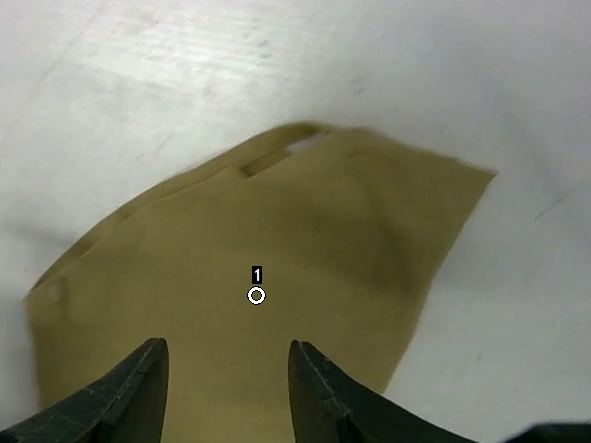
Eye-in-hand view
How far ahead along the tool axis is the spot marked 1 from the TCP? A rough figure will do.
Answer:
0.06 meters
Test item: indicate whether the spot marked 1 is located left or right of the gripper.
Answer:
Right
